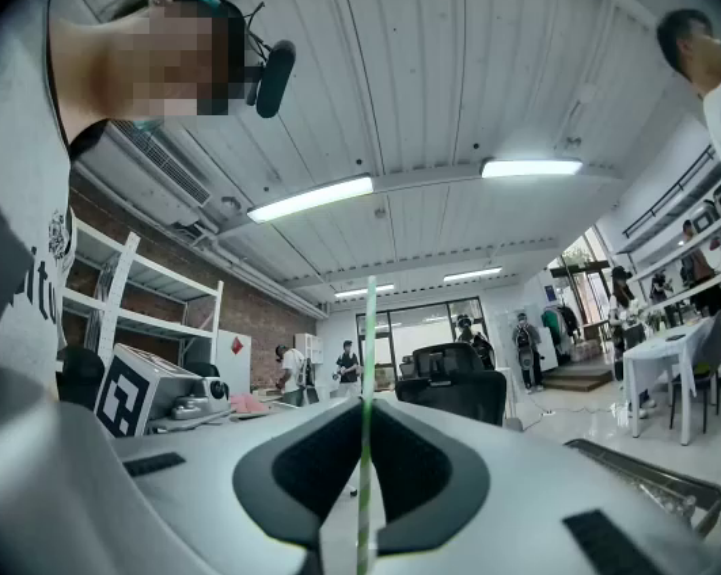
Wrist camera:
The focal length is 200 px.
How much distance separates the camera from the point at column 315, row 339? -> Estimated at 173.2 inches.
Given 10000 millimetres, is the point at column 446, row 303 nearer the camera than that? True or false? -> true
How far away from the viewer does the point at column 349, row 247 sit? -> Estimated at 114.9 inches.
